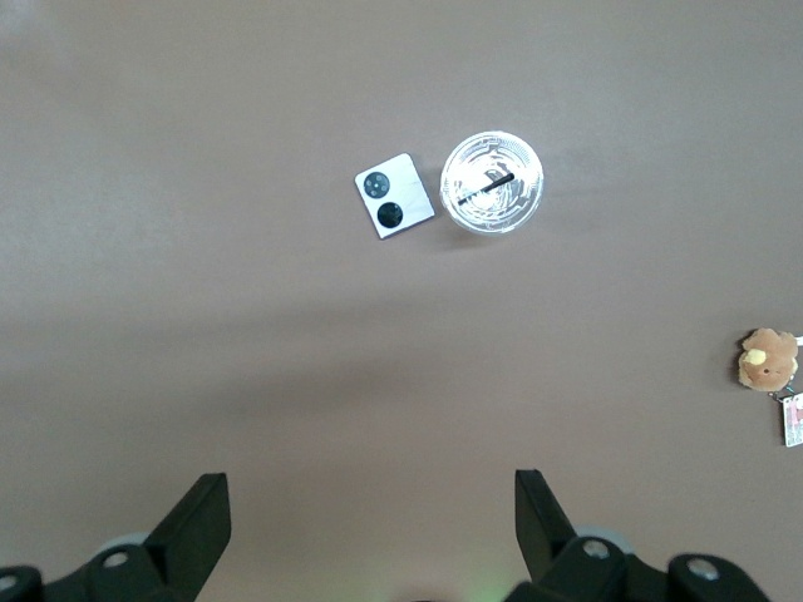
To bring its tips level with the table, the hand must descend 474 mm.
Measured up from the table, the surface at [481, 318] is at 0 mm.
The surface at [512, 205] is 134 mm above the table.
